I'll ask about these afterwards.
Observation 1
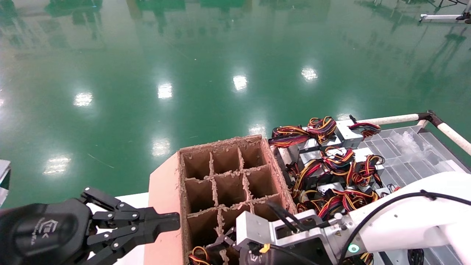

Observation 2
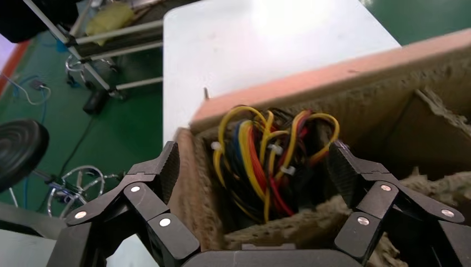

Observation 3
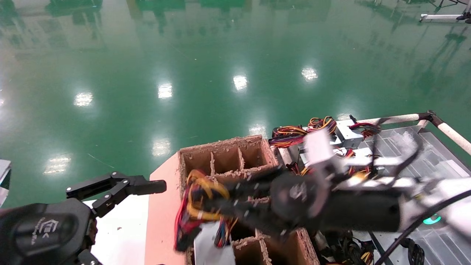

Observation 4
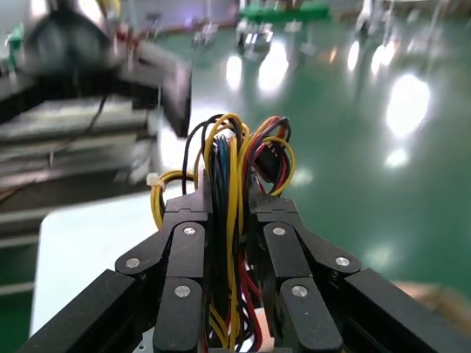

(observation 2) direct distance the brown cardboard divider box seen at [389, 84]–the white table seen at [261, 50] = 496mm
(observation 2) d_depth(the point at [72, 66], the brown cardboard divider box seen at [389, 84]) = 1854mm
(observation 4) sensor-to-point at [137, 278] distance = 95mm
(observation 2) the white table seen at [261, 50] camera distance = 641mm
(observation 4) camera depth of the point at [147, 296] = 99mm
